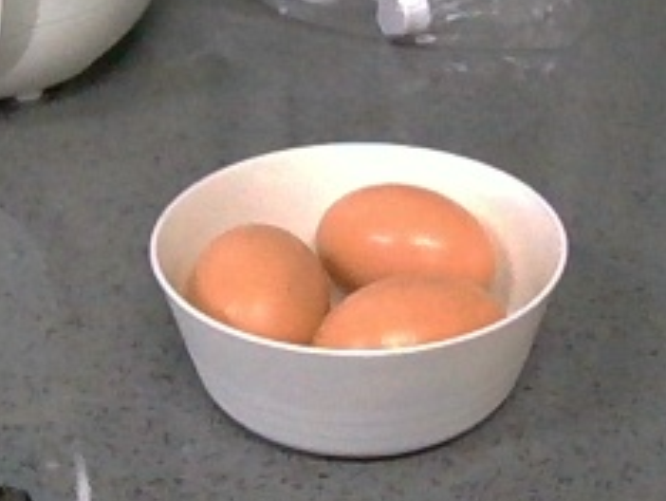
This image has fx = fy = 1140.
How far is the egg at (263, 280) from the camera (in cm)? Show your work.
Physical size ≈ 4.1 cm
Endpoints: (202, 250), (324, 311)
Apparent size = sqrt((324 - 202)^2 + (311 - 250)^2) = 136 px
Distance from the camera = focal length * physical size / apparent size = 1140 * 4.1 / 136 = 34.4 cm
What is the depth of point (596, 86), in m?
0.55
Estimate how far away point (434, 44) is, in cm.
59.3
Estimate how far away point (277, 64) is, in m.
0.57
